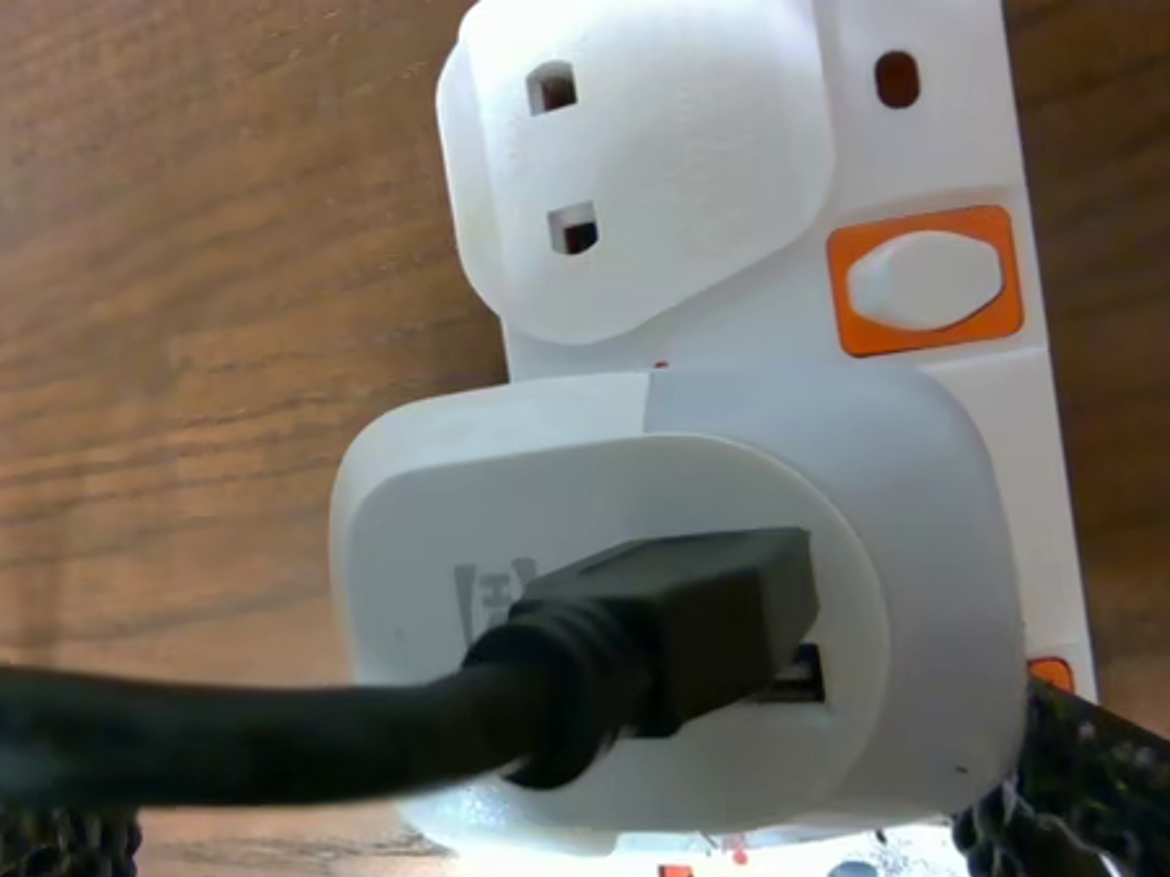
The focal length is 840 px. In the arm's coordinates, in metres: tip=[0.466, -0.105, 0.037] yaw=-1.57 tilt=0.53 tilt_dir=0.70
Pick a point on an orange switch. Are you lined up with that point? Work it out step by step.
Orange switch: at (924, 281)
Going straight down, the gripper lands at: (499, 772)
Offset right in the image ≈ 0.044 m
Offset up in the image ≈ 0.056 m
Image right, in the arm's axes = (cos(yaw), sin(yaw)) = (cos(-1.57), sin(-1.57)) = (0.001, -1.000)
Image up, in the arm's axes = (-sin(yaw), cos(yaw)) = (1.000, 0.001)
Move = offset right * image right + offset up * image up = 0.044 * (0.001, -1.000) + 0.056 * (1.000, 0.001) = (0.056, -0.044) m
New position = tip + move = (0.466, -0.105) + (0.056, -0.044) = (0.522, -0.149) m
Distance to move = sqrt(0.056^2 + (-0.044)^2) = 0.071 m
Lined up (within 0.02 m)? 0.071 >= 0.02, so no
